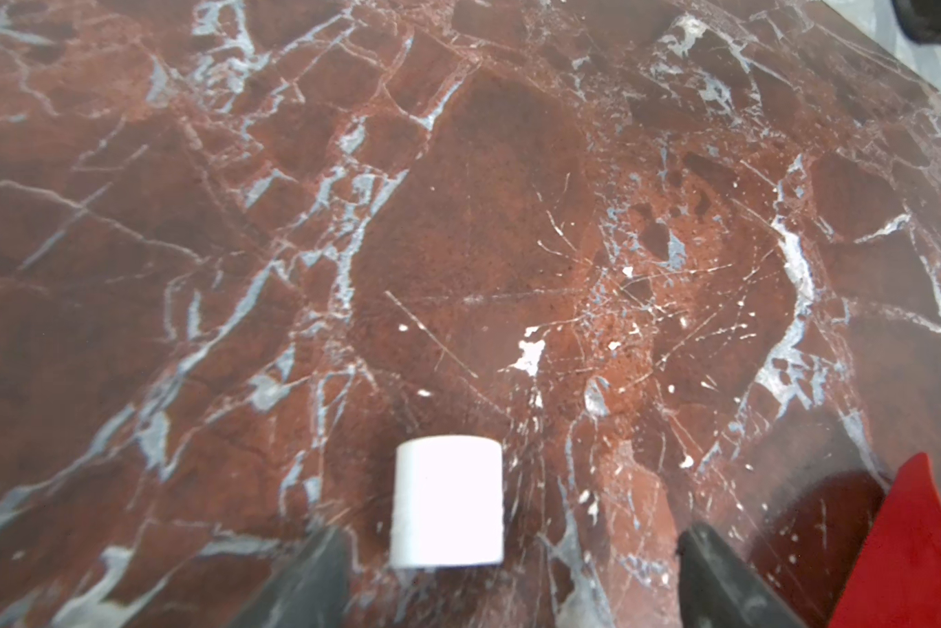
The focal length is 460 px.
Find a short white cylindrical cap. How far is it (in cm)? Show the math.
Position in the image: (446, 503)
Edge pixels: (393, 501), (503, 501)
Apparent size = 503 - 393 = 110 px
True size ≈ 2.3 cm
Depth = focal length · true size / apparent size = 460 · 2.3 / 110 = 9.6 cm
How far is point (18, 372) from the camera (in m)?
0.100
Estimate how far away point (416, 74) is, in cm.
18.4
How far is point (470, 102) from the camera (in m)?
0.186
